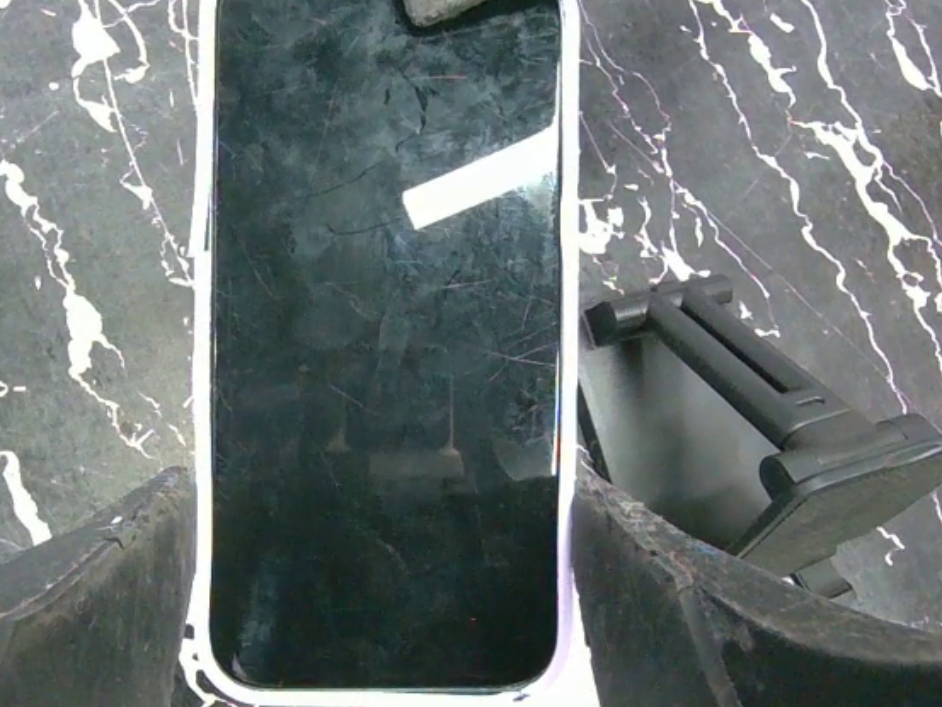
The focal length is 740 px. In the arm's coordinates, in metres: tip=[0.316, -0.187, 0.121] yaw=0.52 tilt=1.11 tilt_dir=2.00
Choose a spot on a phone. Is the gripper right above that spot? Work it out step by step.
Phone: at (382, 241)
Spot straight below the gripper: (385, 490)
Gap right in the image ≈ -0.004 m
Gap up in the image ≈ 0.046 m
Image right, in the arm's axes = (cos(yaw), sin(yaw)) = (cos(0.52), sin(0.52)) = (0.868, 0.497)
Image up, in the arm's axes = (-sin(yaw), cos(yaw)) = (-0.497, 0.868)
Move = gap right × image right + gap up × image up = -0.004 × (0.868, 0.497) + 0.046 × (-0.497, 0.868) = (-0.026, 0.038) m
Target = tip + move = (0.316, -0.187) + (-0.026, 0.038) = (0.290, -0.149) m
Length of the move = √((-0.026)² + 0.038²) = 0.046 m
Lined up (within 0.02 m)? 0.046 ≥ 0.02, so no
